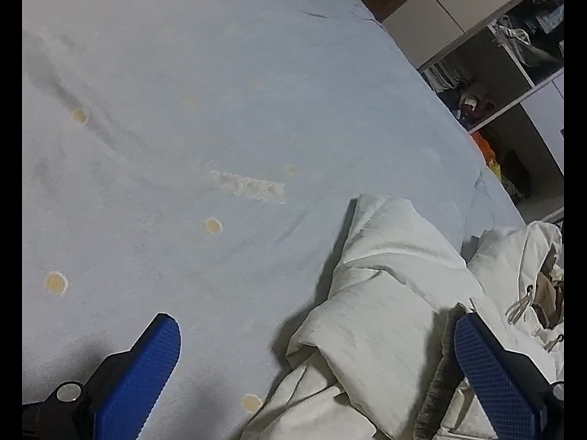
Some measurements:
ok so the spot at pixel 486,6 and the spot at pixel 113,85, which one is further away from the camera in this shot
spot at pixel 486,6
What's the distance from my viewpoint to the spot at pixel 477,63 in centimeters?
157.5
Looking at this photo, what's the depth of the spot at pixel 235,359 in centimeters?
20.6
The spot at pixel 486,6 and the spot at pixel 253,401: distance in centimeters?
159.7
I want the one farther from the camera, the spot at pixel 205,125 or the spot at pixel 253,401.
spot at pixel 205,125
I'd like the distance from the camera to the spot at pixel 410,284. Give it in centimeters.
26.4
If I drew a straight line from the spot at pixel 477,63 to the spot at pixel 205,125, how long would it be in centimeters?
180.0
